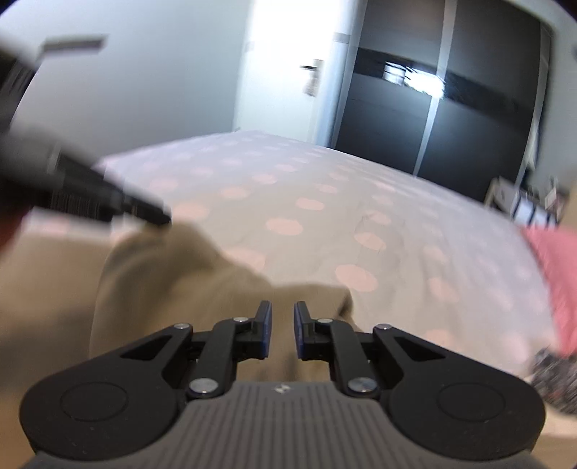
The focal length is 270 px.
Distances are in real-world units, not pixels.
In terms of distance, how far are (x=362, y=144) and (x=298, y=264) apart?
2.032 metres

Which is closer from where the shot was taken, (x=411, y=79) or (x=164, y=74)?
(x=164, y=74)

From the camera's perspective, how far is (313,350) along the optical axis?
0.296 ft

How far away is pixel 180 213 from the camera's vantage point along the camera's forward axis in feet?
1.510

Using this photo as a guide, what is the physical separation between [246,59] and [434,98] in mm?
1704

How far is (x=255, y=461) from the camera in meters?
0.035

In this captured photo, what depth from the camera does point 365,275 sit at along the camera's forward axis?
0.407 meters

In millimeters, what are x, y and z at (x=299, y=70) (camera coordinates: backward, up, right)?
(-2013, 1486, 127)

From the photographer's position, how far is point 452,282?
434 millimetres

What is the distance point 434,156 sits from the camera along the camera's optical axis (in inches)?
73.44

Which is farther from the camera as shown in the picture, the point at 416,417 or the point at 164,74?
the point at 164,74

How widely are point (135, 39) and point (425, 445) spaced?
1.971 meters

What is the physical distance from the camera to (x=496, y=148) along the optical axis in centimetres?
157.0

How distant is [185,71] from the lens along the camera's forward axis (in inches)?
64.62

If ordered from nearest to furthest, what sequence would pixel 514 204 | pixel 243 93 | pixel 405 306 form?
pixel 405 306
pixel 514 204
pixel 243 93

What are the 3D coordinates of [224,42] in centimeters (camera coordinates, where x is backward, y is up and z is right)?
(-178.8, 168.0, -51.1)

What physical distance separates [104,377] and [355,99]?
2372 mm

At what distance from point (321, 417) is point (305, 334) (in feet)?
0.161

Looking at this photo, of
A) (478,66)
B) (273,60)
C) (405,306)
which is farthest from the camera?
(273,60)

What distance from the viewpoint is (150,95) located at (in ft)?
4.916

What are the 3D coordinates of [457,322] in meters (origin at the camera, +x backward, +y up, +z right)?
(-0.340, -0.122, 0.263)

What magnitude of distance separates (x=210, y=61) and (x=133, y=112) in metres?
0.799

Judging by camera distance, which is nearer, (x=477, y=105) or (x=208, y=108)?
(x=477, y=105)
